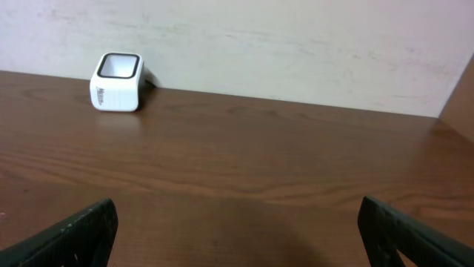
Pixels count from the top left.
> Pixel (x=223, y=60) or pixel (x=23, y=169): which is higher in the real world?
Pixel (x=223, y=60).
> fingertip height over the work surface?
6.4 inches.
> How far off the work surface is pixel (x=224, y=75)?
2.0 inches.
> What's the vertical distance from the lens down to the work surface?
9.5 inches.
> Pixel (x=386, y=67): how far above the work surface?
4.5 inches.
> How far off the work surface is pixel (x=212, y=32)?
5.8 inches.
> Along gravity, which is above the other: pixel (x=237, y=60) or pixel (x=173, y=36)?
Pixel (x=173, y=36).
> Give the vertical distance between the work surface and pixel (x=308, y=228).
0.0 inches.
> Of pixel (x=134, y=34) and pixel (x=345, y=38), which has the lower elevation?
Pixel (x=134, y=34).
